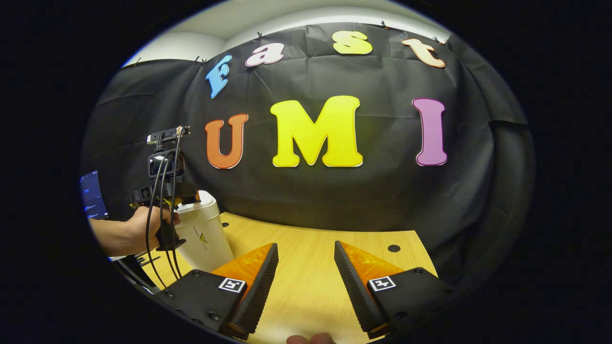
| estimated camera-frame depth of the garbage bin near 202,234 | 34 centimeters |
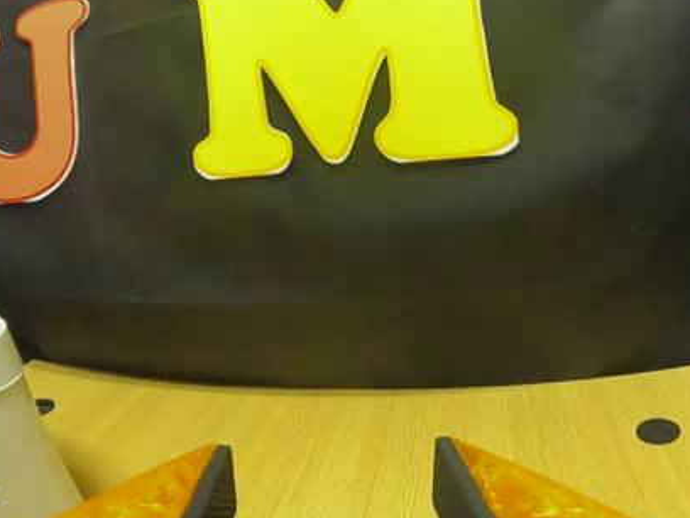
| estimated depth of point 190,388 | 75 centimeters |
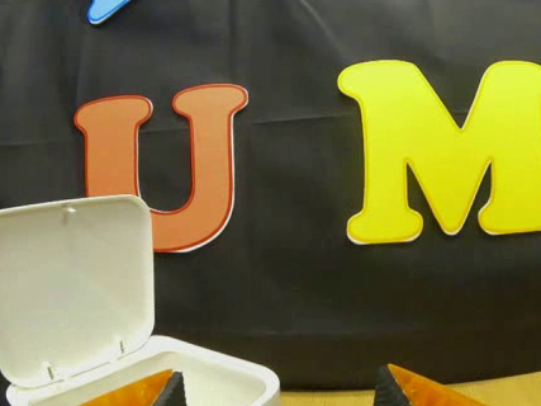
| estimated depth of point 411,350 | 58 centimeters |
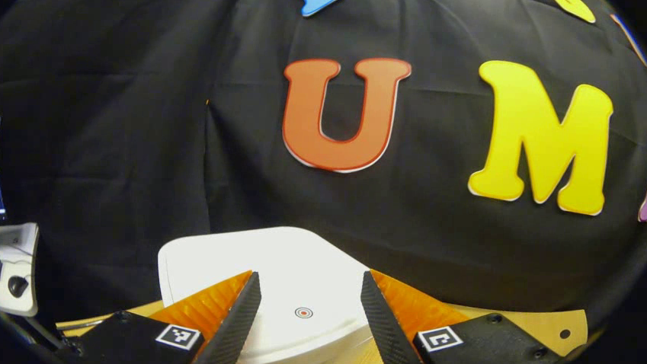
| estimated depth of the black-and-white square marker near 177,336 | 6 centimeters |
